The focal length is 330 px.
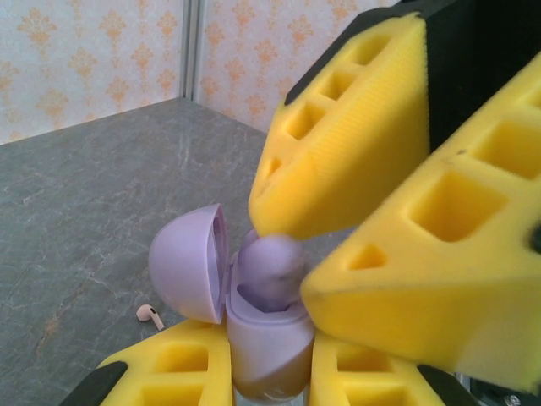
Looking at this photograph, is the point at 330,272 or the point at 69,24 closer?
the point at 330,272

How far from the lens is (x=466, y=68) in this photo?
0.090 meters

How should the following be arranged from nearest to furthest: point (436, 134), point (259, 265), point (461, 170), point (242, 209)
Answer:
point (461, 170) → point (259, 265) → point (436, 134) → point (242, 209)

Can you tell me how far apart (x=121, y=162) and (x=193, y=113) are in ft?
0.880

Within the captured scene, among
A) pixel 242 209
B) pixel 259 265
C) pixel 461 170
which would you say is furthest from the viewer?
pixel 242 209

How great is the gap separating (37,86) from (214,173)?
1.097 ft

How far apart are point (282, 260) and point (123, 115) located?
0.718 m

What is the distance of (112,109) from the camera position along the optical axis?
0.712 m

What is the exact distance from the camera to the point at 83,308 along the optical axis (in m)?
0.335

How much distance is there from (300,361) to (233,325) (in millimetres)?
16

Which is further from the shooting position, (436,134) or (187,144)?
(187,144)

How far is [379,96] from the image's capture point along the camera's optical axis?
81mm

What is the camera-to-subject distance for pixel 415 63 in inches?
3.20

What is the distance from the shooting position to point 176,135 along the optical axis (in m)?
0.666

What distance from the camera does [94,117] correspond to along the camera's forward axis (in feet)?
2.234

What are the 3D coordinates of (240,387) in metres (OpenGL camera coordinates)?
(-0.006, -0.040, -0.071)

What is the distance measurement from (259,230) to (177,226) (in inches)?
0.79

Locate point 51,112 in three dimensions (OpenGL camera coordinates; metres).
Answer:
(-0.392, 0.166, -0.603)

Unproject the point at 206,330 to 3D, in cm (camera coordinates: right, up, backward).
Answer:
(-1.3, -2.8, -7.2)

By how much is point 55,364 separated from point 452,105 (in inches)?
13.80

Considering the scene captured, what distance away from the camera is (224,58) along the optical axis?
0.792 metres

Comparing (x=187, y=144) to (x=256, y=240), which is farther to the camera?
(x=187, y=144)

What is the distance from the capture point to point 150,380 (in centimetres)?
5.7
